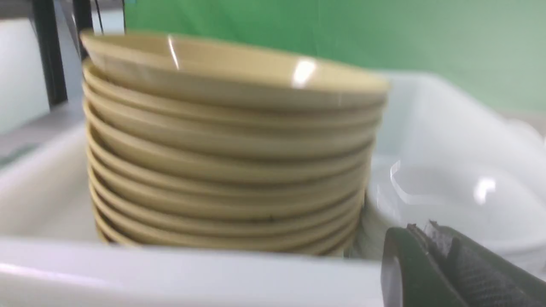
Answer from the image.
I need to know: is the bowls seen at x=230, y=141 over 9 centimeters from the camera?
yes
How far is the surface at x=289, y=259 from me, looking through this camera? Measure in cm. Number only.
18.8
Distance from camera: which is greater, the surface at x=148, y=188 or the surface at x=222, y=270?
surface at x=148, y=188
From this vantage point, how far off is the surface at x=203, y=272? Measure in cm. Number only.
17.9
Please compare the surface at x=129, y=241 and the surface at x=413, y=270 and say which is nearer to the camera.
surface at x=413, y=270
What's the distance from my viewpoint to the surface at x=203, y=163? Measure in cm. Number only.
19.9
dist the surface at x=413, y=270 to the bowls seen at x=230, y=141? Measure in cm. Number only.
12.0
